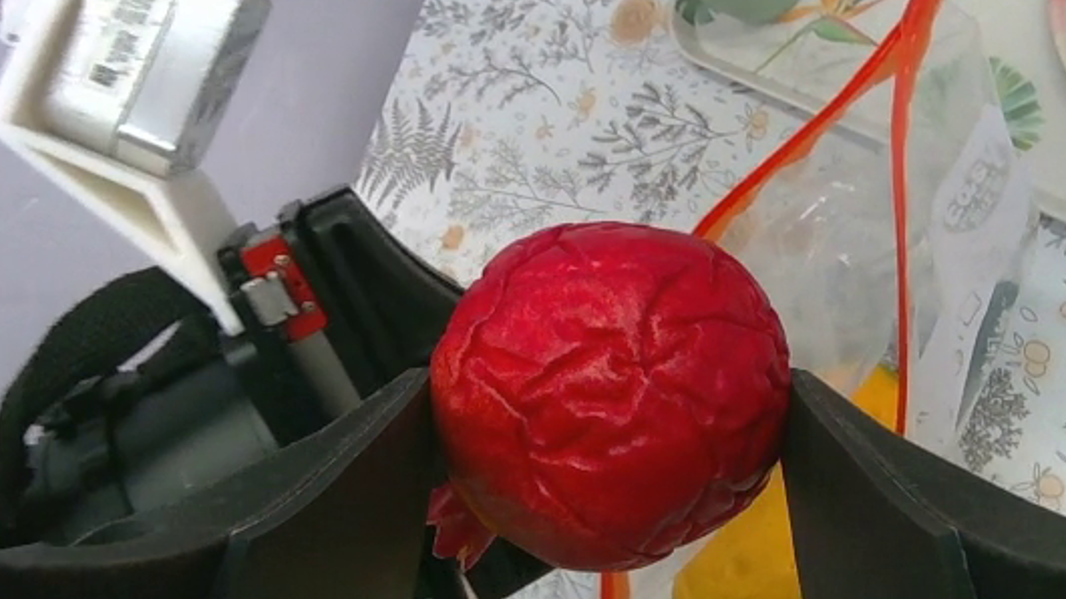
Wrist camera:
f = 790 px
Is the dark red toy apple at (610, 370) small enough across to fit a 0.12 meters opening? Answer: yes
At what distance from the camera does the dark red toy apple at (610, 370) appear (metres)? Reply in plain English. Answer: The dark red toy apple at (610, 370) sits 0.118 meters from the camera.
